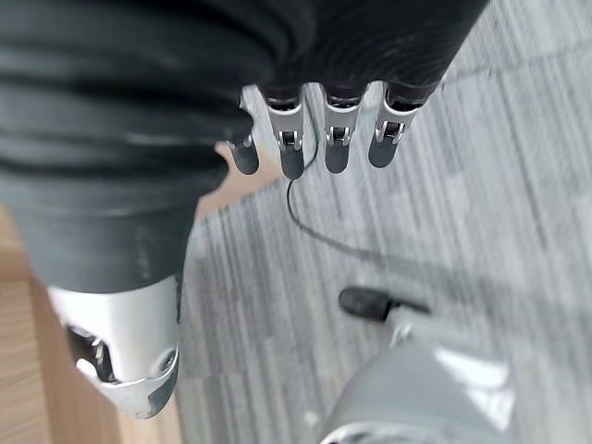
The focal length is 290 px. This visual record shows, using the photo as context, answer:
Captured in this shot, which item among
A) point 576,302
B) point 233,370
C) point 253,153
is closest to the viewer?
point 253,153

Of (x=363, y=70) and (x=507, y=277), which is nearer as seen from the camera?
(x=363, y=70)

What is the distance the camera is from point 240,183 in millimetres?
551

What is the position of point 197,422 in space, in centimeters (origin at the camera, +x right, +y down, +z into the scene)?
(-20.2, 45.1, 71.1)

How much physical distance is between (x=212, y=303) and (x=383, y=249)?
422 mm

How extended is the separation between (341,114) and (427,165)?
535mm

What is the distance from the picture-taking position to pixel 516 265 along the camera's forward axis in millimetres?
542

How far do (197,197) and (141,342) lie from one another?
0.128 feet

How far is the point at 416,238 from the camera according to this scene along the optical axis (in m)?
0.591

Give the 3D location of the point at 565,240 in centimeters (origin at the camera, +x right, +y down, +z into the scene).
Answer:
(51.4, 0.7, 52.3)

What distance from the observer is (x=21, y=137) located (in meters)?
0.042

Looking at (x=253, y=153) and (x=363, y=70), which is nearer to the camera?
(x=363, y=70)

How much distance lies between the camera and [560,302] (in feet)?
1.704

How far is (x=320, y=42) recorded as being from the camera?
0.063 meters

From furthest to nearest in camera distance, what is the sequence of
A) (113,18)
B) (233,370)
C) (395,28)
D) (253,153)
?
(233,370), (253,153), (395,28), (113,18)

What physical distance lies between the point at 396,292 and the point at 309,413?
321 millimetres

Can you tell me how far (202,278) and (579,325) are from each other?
29.95 inches

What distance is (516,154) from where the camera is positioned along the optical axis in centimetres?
55.2

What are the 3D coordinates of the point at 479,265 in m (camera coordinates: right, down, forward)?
(0.379, 0.056, 0.558)

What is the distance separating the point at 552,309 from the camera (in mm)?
522

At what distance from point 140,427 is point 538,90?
1.079 m

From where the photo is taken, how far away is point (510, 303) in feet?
1.774

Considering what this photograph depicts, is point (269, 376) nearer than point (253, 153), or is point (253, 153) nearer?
point (253, 153)
